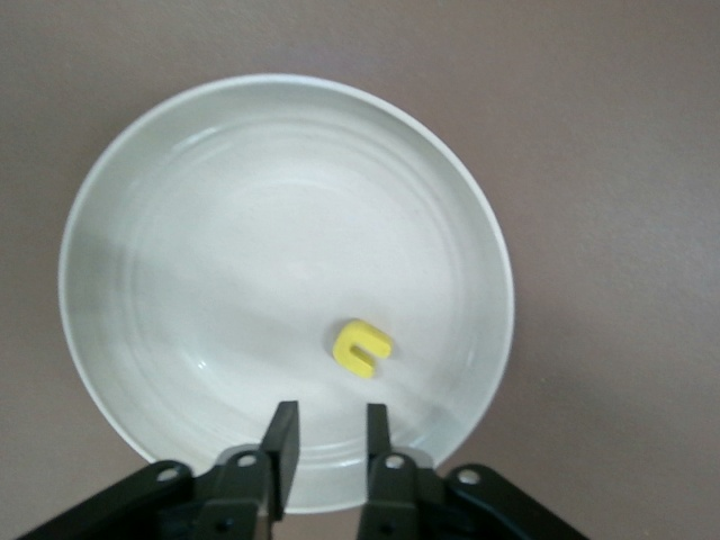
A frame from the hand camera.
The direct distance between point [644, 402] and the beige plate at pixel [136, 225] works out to 25.8cm.
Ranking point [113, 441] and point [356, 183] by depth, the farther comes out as point [113, 441].
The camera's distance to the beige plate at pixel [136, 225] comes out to 19.8cm.
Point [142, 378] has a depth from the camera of 21.4cm.
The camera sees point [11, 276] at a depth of 21.8cm.
